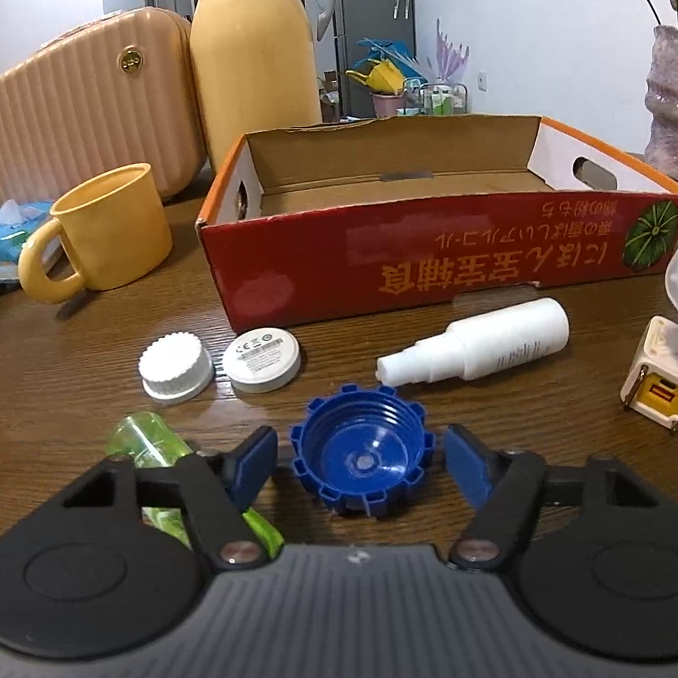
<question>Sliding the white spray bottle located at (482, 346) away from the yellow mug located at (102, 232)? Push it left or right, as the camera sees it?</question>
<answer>right</answer>
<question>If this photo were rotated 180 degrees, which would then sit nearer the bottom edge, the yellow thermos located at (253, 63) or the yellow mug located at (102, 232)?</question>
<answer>the yellow thermos</answer>
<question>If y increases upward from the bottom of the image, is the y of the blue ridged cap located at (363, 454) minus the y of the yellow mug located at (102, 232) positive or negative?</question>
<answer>negative</answer>
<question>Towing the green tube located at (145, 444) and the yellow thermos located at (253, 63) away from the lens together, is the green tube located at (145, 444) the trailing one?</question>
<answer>yes</answer>
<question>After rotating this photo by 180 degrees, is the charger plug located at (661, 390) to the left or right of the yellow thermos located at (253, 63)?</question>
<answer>left</answer>
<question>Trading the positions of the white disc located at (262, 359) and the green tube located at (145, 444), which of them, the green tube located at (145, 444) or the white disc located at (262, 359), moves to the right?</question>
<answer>the green tube</answer>
